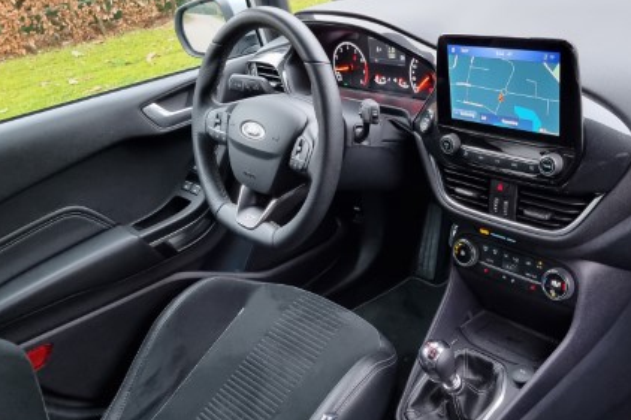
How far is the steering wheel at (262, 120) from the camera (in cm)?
105.1
